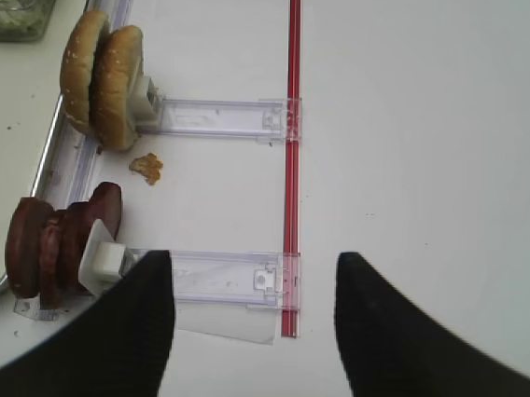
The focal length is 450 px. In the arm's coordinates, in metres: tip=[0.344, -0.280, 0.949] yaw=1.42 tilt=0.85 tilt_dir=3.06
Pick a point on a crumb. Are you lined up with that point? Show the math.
Crumb: at (147, 165)
Going straight down, the gripper lands at: (274, 351)
Gap right in the picture ≈ -0.097 m
Gap up in the picture ≈ 0.135 m
Picture right, in the arm's axes = (cos(yaw), sin(yaw)) = (cos(1.42), sin(1.42)) = (0.150, 0.989)
Picture up, in the arm's axes = (-sin(yaw), cos(yaw)) = (-0.989, 0.150)
Move = gap right · picture right + gap up · picture up = -0.097 · (0.150, 0.989) + 0.135 · (-0.989, 0.150) = (-0.148, -0.076) m
Goal = tip + move = (0.344, -0.280) + (-0.148, -0.076) = (0.196, -0.356) m
Length of the move = √((-0.148)² + (-0.076)²) = 0.166 m
Lined up (within 0.02 m)? 0.166 ≥ 0.02, so no
